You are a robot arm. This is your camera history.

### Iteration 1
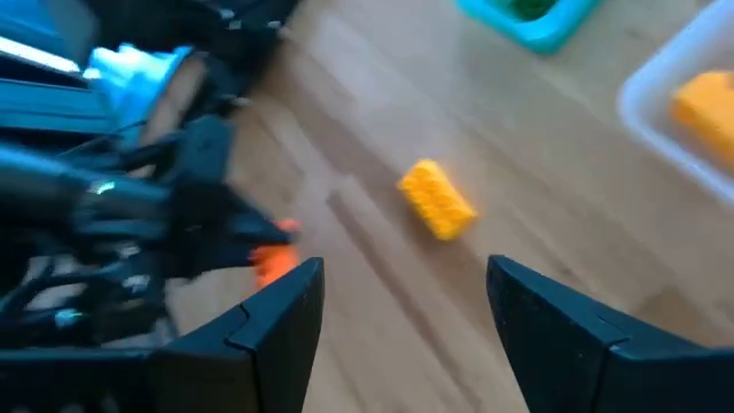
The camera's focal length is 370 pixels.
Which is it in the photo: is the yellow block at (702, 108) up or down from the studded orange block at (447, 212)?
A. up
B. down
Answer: A. up

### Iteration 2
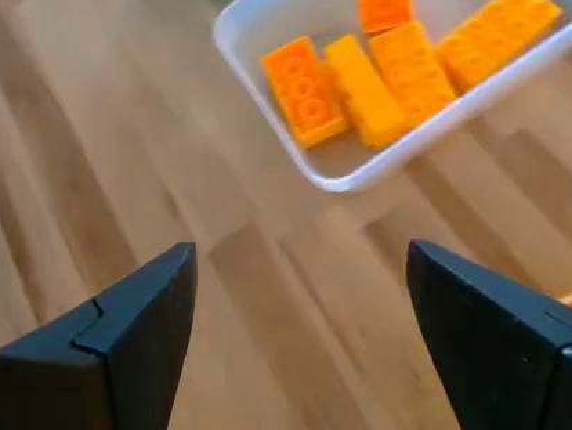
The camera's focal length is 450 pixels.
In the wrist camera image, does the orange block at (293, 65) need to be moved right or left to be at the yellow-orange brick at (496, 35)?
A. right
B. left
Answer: A. right
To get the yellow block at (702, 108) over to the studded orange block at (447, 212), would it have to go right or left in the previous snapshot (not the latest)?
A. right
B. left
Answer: B. left
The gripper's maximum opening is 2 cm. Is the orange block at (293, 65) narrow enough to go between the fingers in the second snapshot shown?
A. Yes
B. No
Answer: B. No
